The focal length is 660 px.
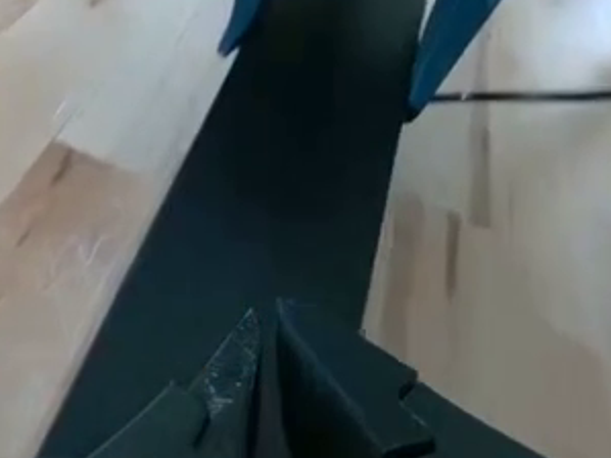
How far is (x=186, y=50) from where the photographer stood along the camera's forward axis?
29.4 centimetres

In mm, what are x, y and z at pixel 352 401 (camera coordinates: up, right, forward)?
(-18, 5, 72)

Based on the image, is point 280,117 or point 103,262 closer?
point 280,117

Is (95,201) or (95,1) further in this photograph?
(95,1)

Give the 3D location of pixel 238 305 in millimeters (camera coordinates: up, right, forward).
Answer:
(-15, -13, 127)

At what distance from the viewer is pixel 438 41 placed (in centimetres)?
19.0

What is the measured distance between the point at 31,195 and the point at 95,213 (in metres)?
0.02

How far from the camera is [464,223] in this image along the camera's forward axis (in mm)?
289

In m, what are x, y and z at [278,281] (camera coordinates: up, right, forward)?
(-0.010, -0.006, 0.134)

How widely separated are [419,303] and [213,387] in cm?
18.2

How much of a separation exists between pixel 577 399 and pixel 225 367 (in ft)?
0.67

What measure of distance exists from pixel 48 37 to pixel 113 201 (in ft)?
0.30

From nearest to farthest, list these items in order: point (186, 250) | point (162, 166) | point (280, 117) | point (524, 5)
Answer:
1. point (186, 250)
2. point (280, 117)
3. point (162, 166)
4. point (524, 5)

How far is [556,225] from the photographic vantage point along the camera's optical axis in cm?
31.4

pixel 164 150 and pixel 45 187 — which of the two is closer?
pixel 45 187

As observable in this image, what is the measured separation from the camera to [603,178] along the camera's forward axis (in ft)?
1.18

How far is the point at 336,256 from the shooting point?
143mm

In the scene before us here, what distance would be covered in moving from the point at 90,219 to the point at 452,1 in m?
0.13

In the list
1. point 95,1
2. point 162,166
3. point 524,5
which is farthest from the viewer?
point 524,5

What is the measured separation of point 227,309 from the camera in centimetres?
12.6

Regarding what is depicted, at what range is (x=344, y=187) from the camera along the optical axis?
0.517 feet

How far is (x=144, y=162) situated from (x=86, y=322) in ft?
0.24

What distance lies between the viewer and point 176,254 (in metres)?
0.13
